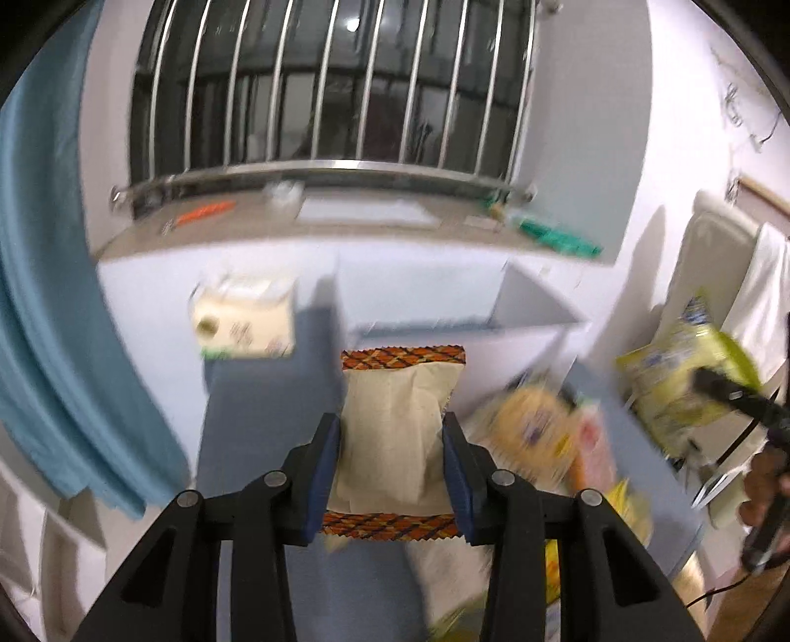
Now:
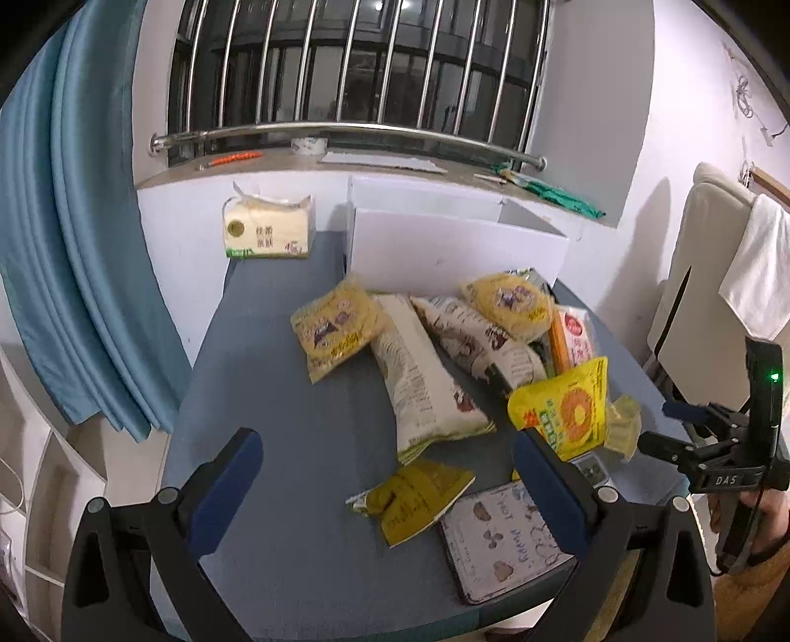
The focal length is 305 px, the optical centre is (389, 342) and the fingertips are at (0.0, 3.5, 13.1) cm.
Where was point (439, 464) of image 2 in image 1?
[474, 634]
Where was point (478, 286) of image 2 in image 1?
[499, 420]
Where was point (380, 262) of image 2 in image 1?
[384, 392]
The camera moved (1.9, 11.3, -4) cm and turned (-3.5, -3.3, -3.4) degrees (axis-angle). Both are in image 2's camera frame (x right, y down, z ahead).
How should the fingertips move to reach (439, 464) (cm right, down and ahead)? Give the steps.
Same point in image 1: (474, 634)
Lens distortion: too large to triangulate
Depth ~ 17.1 cm
Right of the camera ~ 3.0 cm
Down from the camera ~ 7.4 cm
Offset = (right, down, depth) - fingertips = (3.0, 7.4, 17.1) - (0.0, 3.5, 13.1) = (3.0, 3.9, 4.0) cm
If I closed now, would that point be between the fingertips? no
